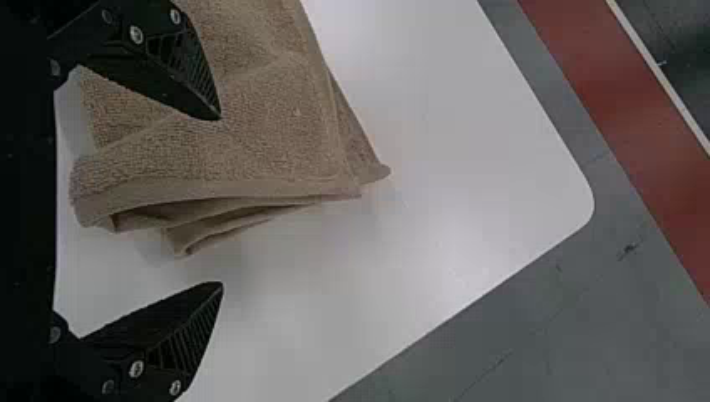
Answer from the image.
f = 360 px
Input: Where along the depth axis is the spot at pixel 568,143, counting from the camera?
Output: 1715 millimetres
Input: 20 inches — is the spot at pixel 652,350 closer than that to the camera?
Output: No
